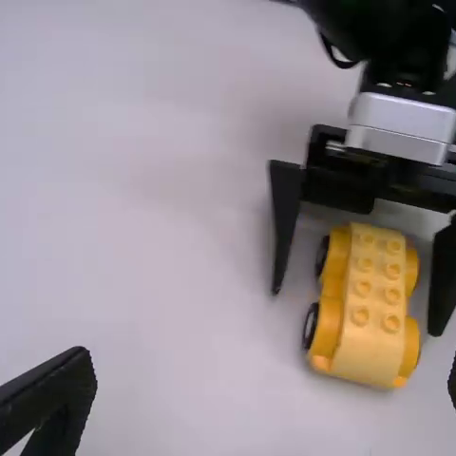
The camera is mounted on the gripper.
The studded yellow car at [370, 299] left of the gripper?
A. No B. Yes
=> A
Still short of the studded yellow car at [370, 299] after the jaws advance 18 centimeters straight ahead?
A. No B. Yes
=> A
